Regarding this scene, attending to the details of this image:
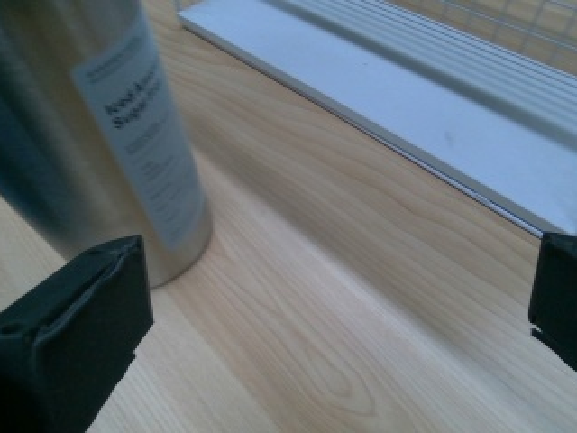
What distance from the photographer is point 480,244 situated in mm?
236

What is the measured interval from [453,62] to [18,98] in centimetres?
31.8

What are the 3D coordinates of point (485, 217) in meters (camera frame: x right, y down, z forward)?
(0.127, 0.001, 0.246)

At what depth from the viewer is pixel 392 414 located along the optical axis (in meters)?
0.187

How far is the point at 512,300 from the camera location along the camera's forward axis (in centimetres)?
21.6

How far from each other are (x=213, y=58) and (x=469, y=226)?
10.55 inches

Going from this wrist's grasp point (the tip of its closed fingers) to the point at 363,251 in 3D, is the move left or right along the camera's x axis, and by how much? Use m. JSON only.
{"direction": "right", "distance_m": 0.032}

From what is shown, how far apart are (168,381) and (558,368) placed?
0.200 metres

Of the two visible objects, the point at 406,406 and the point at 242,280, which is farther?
the point at 242,280

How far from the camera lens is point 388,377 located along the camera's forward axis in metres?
0.196

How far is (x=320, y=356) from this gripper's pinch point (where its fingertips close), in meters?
0.113

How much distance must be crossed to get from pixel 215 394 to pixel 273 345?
0.037 meters

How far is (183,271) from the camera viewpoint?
9.27 inches

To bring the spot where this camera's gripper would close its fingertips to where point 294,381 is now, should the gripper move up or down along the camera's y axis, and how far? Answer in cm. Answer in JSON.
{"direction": "down", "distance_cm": 7.7}

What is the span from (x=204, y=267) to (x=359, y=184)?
0.379 feet

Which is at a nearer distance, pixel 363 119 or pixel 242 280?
pixel 242 280

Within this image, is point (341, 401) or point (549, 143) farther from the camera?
point (549, 143)

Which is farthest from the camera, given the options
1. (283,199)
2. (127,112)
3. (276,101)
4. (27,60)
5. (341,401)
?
(276,101)

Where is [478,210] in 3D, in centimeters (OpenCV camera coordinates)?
(12.4, -0.4, 24.9)

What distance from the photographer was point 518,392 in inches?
7.44

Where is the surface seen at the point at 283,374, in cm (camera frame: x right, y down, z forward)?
(-0.2, 8.0, 20.0)

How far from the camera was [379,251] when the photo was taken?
0.236 m

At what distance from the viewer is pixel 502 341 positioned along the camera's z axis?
0.667ft

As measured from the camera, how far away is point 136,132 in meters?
0.164

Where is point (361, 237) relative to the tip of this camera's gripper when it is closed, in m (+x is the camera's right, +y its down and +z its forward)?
(0.032, 0.006, 0.130)

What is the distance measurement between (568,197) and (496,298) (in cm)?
8.8

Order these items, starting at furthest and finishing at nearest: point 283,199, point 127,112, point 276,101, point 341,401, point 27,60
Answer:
point 276,101 > point 283,199 > point 341,401 > point 127,112 > point 27,60
